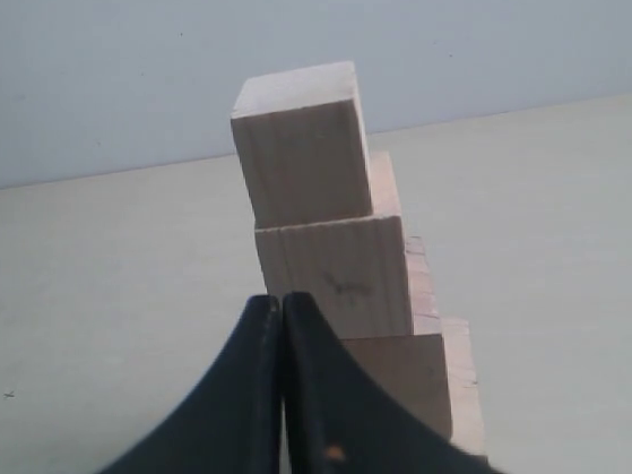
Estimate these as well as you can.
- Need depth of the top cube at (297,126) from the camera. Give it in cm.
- ~16.4 centimeters
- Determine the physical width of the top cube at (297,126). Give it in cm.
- ~3.8 centimeters
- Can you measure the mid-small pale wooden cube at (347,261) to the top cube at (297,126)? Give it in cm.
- ~5.0 centimeters
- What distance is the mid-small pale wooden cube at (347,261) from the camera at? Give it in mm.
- ~183 millimeters
